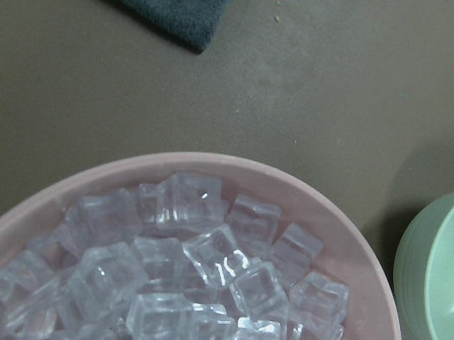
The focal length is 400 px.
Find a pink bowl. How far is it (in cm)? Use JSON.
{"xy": [347, 259], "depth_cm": 18.9}
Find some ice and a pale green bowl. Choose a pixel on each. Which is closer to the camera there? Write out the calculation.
Ice: at (297, 247), depth ≈ 19.6 cm
Pale green bowl: at (451, 269), depth ≈ 32.2 cm
Compare the depths: 19.6 < 32.2
Closer: ice
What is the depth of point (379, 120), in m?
0.300
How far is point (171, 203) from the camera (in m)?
0.173
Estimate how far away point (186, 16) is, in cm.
23.1
